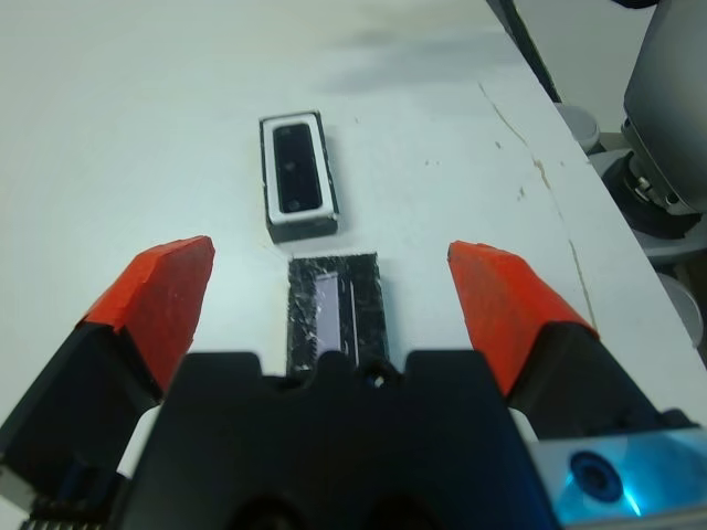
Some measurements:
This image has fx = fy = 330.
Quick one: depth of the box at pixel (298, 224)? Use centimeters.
23.8 cm
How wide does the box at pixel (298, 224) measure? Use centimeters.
5.0 cm
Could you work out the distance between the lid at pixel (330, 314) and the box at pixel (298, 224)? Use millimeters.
80 mm
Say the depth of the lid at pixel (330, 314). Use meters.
0.189 m
